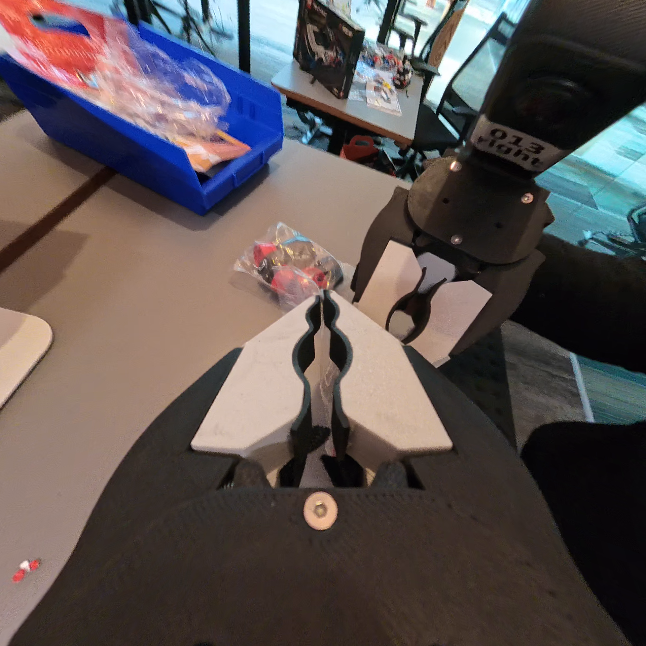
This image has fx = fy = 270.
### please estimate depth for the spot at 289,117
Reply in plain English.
Roughly 245.8 cm.

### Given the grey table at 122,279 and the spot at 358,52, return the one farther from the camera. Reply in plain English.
The spot at 358,52 is more distant.

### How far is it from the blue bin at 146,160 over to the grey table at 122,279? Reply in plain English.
15.4 cm or so.

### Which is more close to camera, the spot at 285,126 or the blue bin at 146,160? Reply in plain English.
Pretty sure it's the blue bin at 146,160.

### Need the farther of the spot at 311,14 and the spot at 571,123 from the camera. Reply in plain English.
I'd go with the spot at 311,14.

